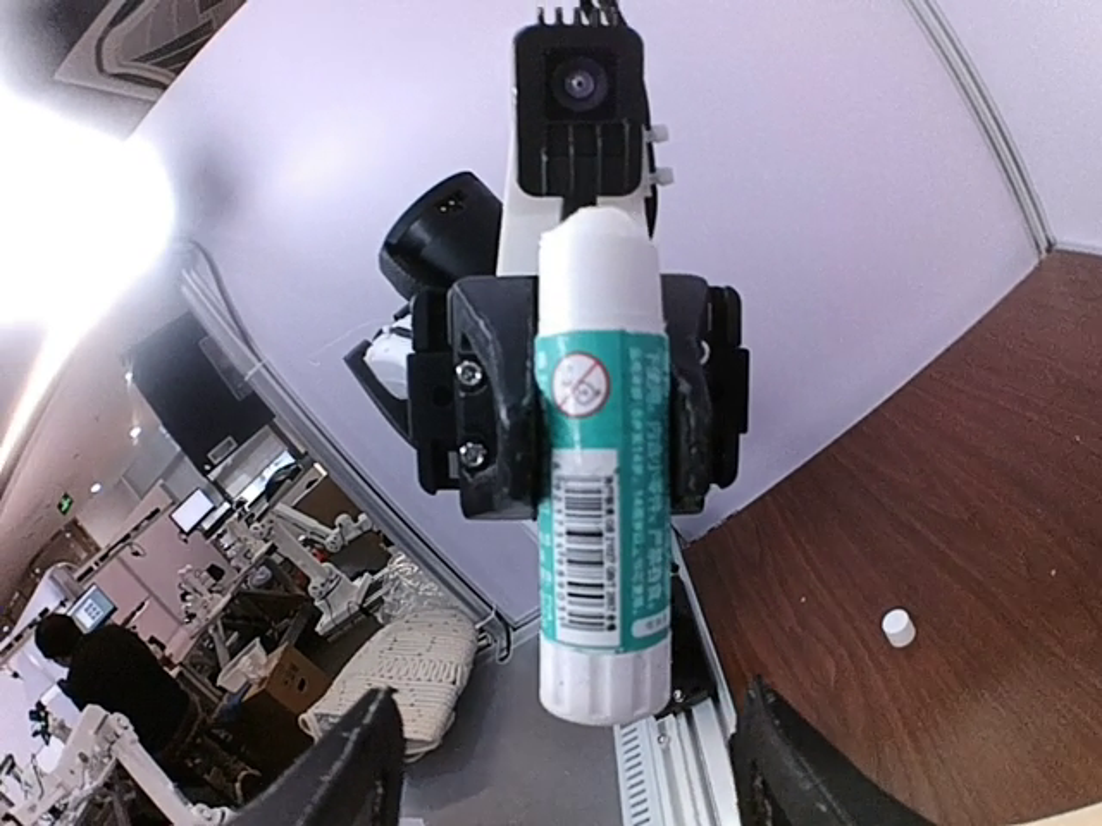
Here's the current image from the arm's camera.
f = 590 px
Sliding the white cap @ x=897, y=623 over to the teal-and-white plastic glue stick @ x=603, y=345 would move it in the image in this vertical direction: up.
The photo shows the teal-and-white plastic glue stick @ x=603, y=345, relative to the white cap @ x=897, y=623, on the left.
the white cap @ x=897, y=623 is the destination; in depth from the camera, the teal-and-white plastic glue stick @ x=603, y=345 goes farther
